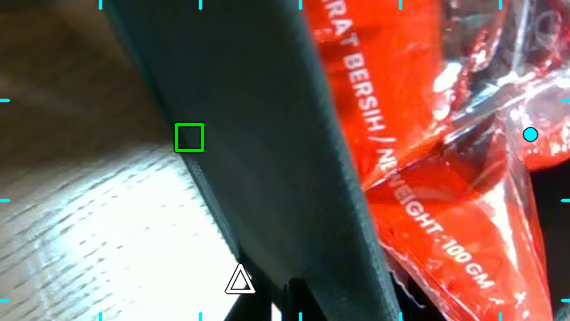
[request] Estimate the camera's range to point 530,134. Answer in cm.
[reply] About 10.5 centimetres from the camera.
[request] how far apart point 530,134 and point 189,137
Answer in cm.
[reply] They're about 8.6 centimetres apart.
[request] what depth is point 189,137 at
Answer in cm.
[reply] 11.7 centimetres.
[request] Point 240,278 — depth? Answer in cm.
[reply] About 14.9 centimetres.
